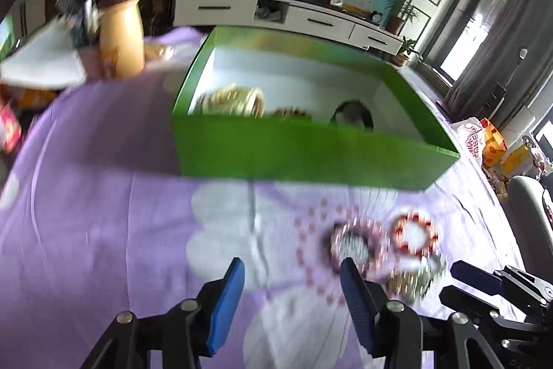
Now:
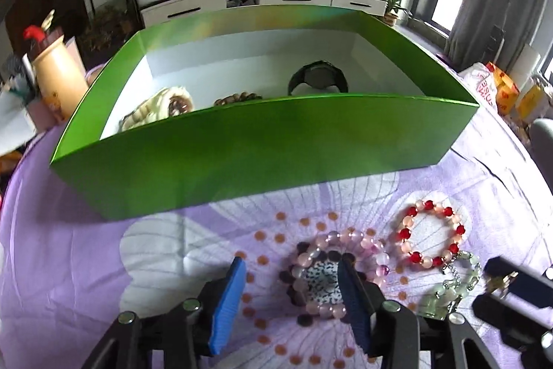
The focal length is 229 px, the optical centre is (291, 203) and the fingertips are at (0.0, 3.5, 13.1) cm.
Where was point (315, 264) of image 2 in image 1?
[344, 238]
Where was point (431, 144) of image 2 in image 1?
[421, 177]
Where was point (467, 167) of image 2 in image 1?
[445, 199]
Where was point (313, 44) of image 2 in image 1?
[347, 81]
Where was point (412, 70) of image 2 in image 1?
[418, 121]
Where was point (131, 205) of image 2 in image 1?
[208, 167]
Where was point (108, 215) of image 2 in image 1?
[185, 171]
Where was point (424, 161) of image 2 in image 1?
[416, 187]
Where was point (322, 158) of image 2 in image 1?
[351, 170]
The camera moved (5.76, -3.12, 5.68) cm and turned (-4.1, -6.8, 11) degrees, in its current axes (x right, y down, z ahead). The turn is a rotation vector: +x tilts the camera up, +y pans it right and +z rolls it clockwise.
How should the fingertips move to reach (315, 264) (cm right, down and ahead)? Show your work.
Same point in image 1: (344, 238)
Lens distortion: small
With the camera's turn undone = (344, 238) rotated by (4.1, 6.8, -11) degrees = (377, 209)
Parallax in x = 377 − 315 = 62 px
Pixels from centre = 377 − 291 = 86 px
Depth = (focal length × move right − pixels from centre × move ahead) / parallax = (229 × 5.76 − 86 × 5.68) / 62 = (1319.04 − 488.48) / 62 = 830.56 / 62 = 13.4 cm
Right of the camera = (x − centre x) × depth / focal length = (315 − 291) × 13.4 / 229 = 1.4 cm
Down from the camera = (y − centre y) × depth / focal length = (264 − 203) × 13.4 / 229 = 3.6 cm
From the fingertips = (right, down, depth) − fingertips = (1.4, 3.6, 13.4) − (0.0, 3.5, 13.1) = (1.4, 0.1, 0.3) cm
Between the fingers? yes
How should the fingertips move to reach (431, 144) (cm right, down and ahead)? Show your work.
Same point in image 1: (421, 177)
Lens distortion: too large to triangulate
Estimated depth ≈ 14.2 cm
Right of the camera ≈ 10.3 cm
Down from the camera ≈ -4.3 cm
From the fingertips = (right, down, depth) − fingertips = (10.3, -4.3, 14.2) − (0.0, 3.5, 13.1) = (10.3, -7.8, 1.1) cm
Between the fingers? no
